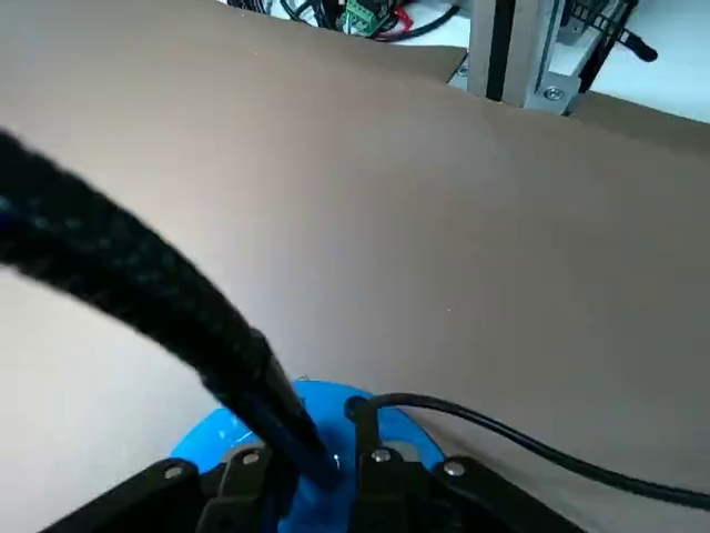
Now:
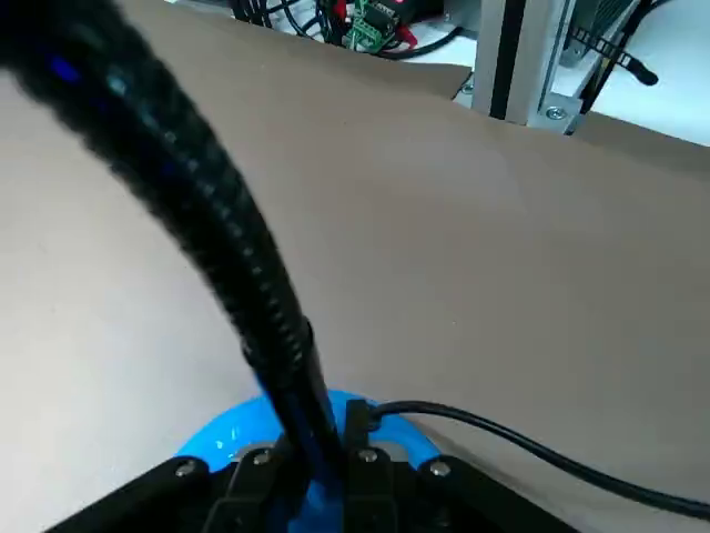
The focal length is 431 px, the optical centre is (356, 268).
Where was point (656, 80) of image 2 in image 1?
[655, 56]
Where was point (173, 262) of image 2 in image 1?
hidden
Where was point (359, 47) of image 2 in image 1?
[354, 30]
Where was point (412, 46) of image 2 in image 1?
[407, 27]
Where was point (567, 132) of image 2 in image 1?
[565, 113]
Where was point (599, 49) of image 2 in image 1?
[597, 26]
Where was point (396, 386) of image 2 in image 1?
[394, 375]
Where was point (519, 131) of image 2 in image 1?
[517, 114]
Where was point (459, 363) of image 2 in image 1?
[456, 350]
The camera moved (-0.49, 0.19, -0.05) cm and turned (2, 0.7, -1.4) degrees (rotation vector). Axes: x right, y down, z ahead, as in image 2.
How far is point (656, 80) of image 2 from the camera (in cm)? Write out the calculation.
In image 1: (655, 56)
Lens distortion: small
Corrected for the turn = (655, 56) rotated by (-2, -0.7, 1.4) degrees = (647, 83)
Parallax in x = 647 − 656 = -9 px, too small to triangulate
Depth by eye ≈ 22.6 cm
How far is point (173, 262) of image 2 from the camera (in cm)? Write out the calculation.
In image 1: hidden, so can't triangulate
Depth by eye ≈ 25.6 cm
